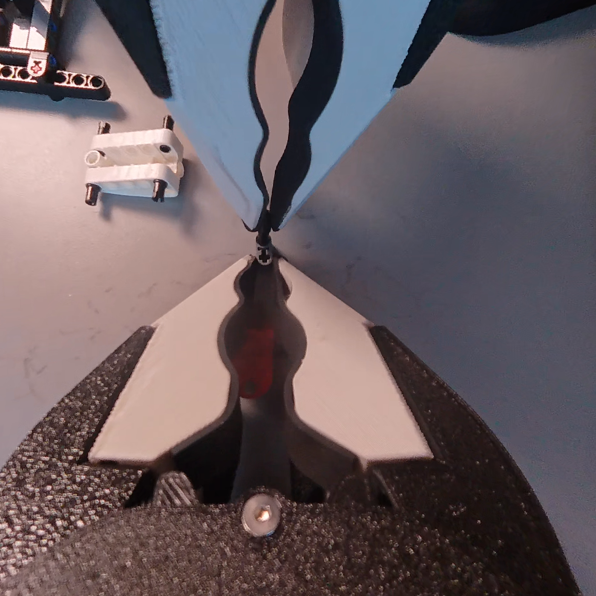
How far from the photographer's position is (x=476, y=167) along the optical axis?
0.591 feet

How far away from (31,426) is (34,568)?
0.11 metres

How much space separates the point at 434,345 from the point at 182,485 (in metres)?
0.13

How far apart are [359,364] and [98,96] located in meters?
0.17

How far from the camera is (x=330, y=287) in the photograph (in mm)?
156

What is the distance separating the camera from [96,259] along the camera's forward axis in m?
0.14

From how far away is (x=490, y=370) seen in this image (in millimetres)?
157

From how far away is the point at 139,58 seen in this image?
0.07 metres

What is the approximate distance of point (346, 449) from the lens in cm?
6.7

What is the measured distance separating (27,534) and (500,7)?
27.6cm

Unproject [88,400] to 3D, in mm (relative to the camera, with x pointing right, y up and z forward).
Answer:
(-46, -22, 71)

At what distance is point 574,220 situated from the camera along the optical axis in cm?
18.0

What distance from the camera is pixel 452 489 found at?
0.06 m

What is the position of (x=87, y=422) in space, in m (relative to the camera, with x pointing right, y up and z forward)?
(-0.043, -0.025, 0.067)

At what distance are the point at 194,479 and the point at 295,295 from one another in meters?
0.06

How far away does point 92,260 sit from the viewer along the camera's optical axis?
0.14 m

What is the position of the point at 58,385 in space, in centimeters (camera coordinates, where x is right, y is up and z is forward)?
(-9.7, -3.5, 13.1)
